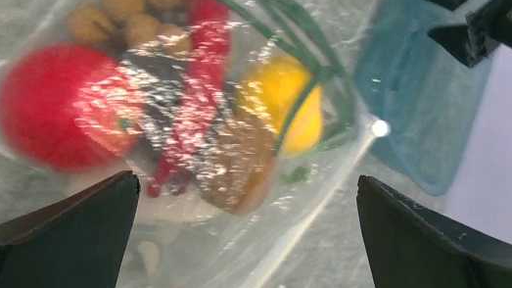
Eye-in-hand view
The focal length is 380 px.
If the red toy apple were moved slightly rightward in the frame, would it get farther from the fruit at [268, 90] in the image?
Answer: No.
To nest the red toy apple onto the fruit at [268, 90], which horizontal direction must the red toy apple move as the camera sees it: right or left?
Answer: Right.
